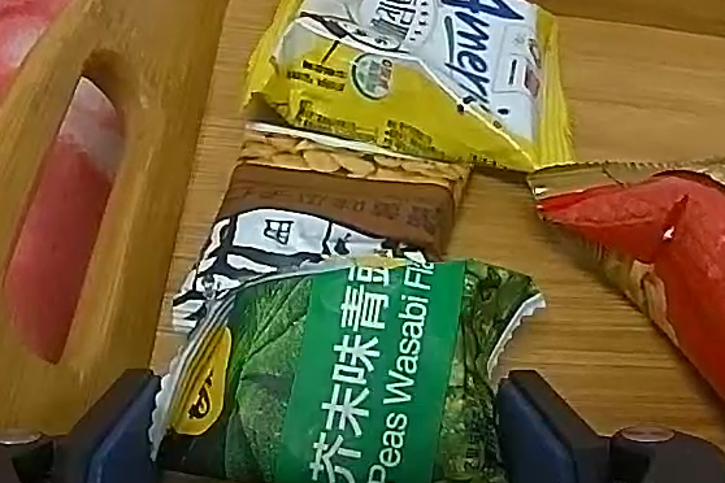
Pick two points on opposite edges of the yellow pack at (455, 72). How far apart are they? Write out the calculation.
Physical size ≈ 7.8 cm
Endpoints: (268, 26), (565, 100)
Apparent size = √((565 - 268)² + (100 - 26)²) = 306 px
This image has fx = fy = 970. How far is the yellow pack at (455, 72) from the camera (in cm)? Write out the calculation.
Distance from the camera = focal length × physical size / apparent size = 970 × 7.8 / 306 = 24.7 cm
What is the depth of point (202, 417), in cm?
14.6
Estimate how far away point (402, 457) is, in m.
0.136
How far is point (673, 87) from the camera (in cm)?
27.3
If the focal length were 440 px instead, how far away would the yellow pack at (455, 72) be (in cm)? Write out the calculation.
Distance from the camera = focal length × physical size / apparent size = 440 × 7.8 / 306 = 11.2 cm
